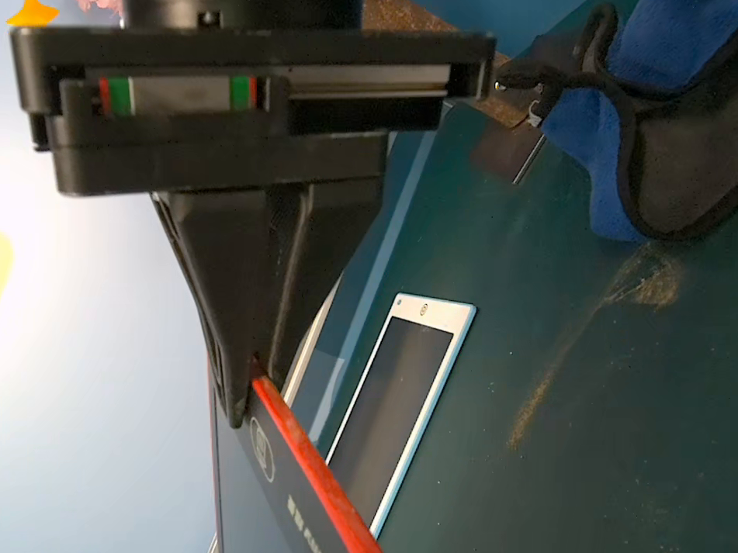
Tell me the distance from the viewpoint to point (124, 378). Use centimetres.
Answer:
63.8
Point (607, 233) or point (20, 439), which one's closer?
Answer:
point (607, 233)
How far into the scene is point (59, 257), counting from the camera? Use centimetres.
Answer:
60.8
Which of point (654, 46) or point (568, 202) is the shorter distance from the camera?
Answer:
point (654, 46)
